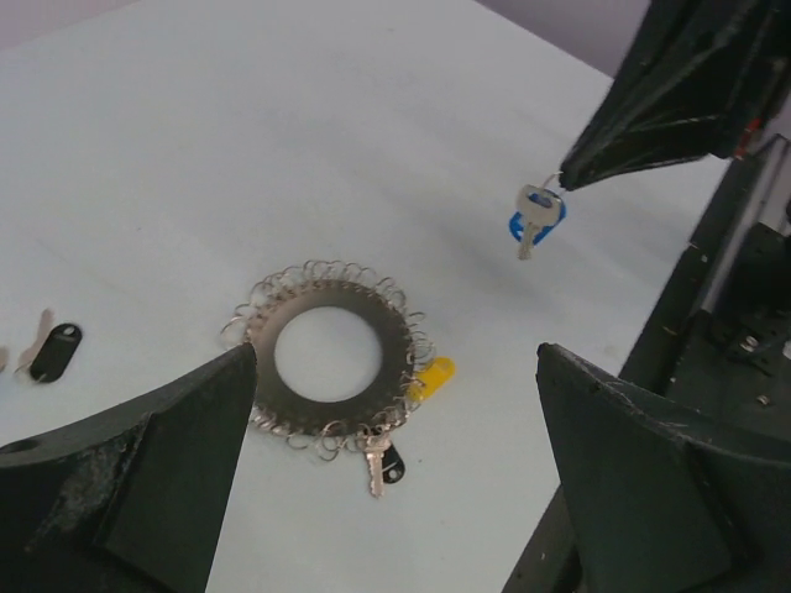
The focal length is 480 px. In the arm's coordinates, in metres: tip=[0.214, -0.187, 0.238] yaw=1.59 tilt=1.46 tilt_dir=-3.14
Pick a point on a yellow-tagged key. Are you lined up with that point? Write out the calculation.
Yellow-tagged key: pixel (440, 370)
Where the gripper would land if lowered straight down: (349, 500)
Offset right in the image ≈ 0.069 m
Offset up in the image ≈ 0.103 m
Image right, in the arm's axes = (cos(yaw), sin(yaw)) = (cos(1.59), sin(1.59)) = (-0.019, 1.000)
Image up, in the arm's axes = (-sin(yaw), cos(yaw)) = (-1.000, -0.019)
Move = offset right × image right + offset up × image up = 0.069 × (-0.019, 1.000) + 0.103 × (-1.000, -0.019) = (-0.104, 0.067) m
Target = tip + move = (0.214, -0.187) + (-0.104, 0.067) = (0.110, -0.120) m
Length of the move = √((-0.104)² + 0.067²) = 0.124 m
Lined up (within 0.02 m)? 0.124 ≥ 0.02, so no
